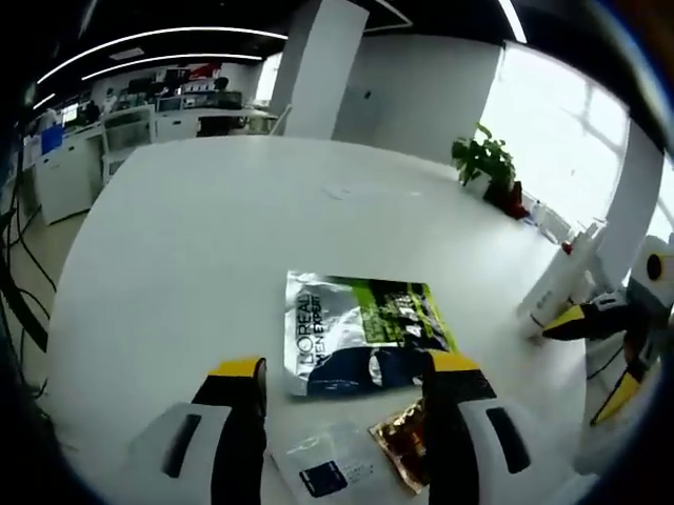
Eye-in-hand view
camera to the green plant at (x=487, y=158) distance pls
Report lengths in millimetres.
That's 785 millimetres.
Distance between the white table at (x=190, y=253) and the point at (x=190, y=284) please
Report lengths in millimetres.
Roughly 46 millimetres.
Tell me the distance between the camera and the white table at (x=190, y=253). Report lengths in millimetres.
I'd estimate 192 millimetres.
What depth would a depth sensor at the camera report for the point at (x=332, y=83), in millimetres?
2237 millimetres or so.
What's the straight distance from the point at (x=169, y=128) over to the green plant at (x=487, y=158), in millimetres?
Roughly 2259 millimetres.
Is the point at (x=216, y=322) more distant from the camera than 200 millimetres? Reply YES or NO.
NO.
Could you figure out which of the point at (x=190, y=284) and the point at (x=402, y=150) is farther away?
The point at (x=402, y=150), by depth.
